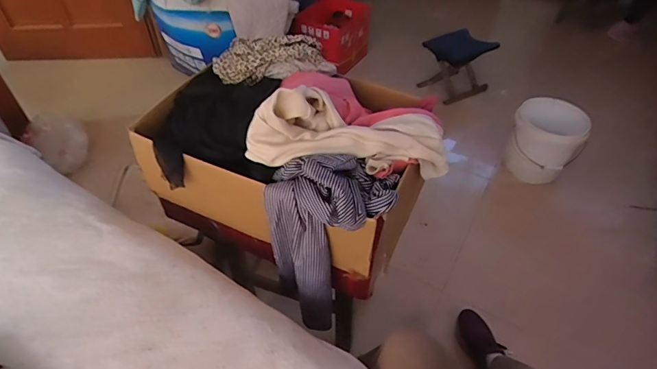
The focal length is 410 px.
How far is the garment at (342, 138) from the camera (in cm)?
64.0
